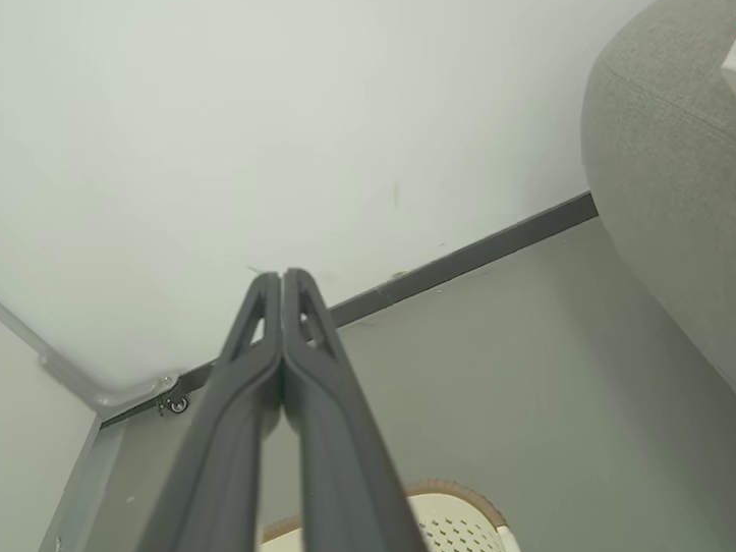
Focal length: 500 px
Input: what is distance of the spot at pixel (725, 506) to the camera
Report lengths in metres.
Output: 0.515 metres
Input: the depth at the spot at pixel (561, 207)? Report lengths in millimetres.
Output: 860 millimetres
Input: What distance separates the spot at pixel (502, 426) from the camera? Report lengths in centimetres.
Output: 67.4 centimetres
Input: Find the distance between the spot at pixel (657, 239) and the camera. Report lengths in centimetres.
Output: 45.9 centimetres
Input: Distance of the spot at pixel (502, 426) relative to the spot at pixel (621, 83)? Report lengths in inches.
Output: 15.9 inches
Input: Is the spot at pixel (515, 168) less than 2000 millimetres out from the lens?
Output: yes
